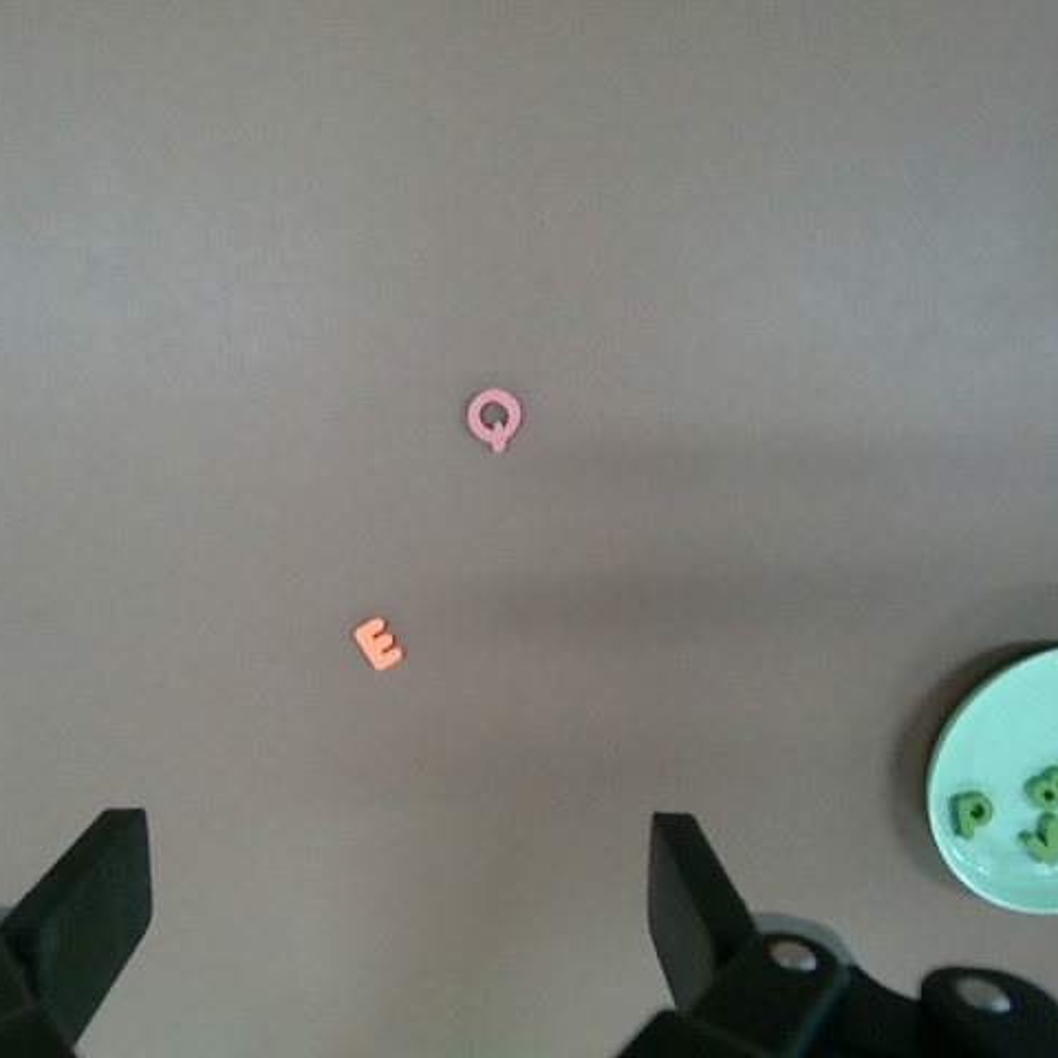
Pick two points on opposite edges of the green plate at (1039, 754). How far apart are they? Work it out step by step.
Real size ≈ 18.6 cm
Edges: (1039, 655), (1039, 911)
Size in the image = 911 - 655 = 256 px
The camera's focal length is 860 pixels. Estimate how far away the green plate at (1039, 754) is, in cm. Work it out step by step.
Depth = focal length * real size / size in the image = 860 * 18.6 / 256 = 62.5 cm
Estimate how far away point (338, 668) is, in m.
0.573
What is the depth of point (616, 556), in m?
0.564
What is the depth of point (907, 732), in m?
0.598
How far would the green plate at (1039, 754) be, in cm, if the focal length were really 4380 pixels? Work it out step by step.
Depth = focal length * real size / size in the image = 4380 * 18.6 / 256 = 318.2 cm
